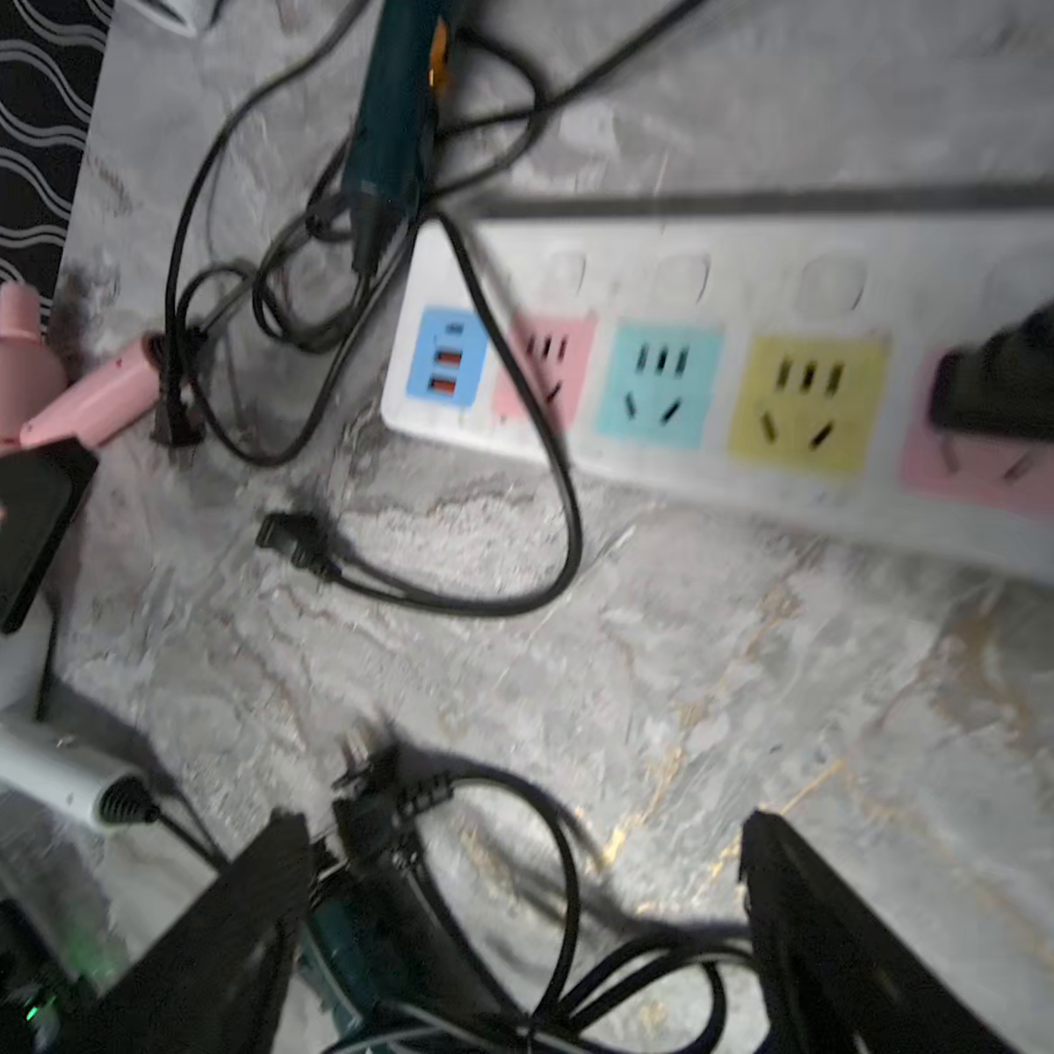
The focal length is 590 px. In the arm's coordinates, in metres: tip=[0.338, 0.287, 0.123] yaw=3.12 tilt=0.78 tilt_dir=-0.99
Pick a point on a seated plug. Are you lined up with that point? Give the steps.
Seated plug: pixel (1009, 393)
Where the gripper would land if lowered vertically: (715, 736)
Offset right in the image ≈ 0.076 m
Offset up in the image ≈ 0.083 m
Image right, in the arm's axes = (cos(yaw), sin(yaw)) = (cos(3.12), sin(3.12)) = (-1.000, 0.022)
Image up, in the arm's axes = (-sin(yaw), cos(yaw)) = (-0.022, -1.000)
Move = offset right * image right + offset up * image up = 0.076 * (-1.000, 0.022) + 0.083 * (-0.022, -1.000) = (-0.078, -0.081) m
Target = tip + move = (0.338, 0.287) + (-0.078, -0.081) = (0.260, 0.206) m
Distance to move = sqrt((-0.078)^2 + (-0.081)^2) = 0.112 m
Lined up (within 0.02 m)? 0.112 >= 0.02, so no
